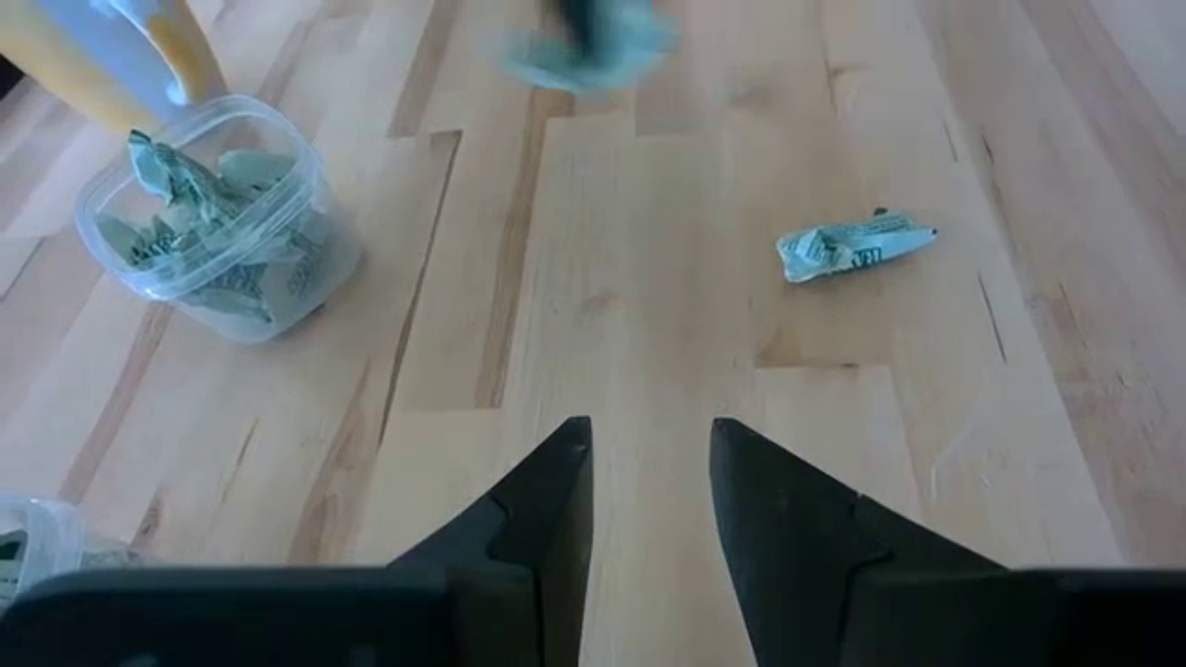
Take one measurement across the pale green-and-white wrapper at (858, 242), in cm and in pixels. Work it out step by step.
Actual size ≈ 5.1 cm
Edge pixels: (782, 261), (928, 226)
Size in the image = √((928 − 782)² + (261 − 226)²) = 150 px
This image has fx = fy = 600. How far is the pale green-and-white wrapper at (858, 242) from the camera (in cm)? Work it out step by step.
Depth = focal length × actual size ÷ size in the image = 600 × 5.1 ÷ 150 = 20.4 cm
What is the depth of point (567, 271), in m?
0.239
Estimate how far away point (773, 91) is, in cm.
27.2
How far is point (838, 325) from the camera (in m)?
0.204
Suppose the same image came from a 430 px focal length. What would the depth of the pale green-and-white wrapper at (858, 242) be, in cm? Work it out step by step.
Depth = focal length × actual size ÷ size in the image = 430 × 5.1 ÷ 150 = 14.6 cm
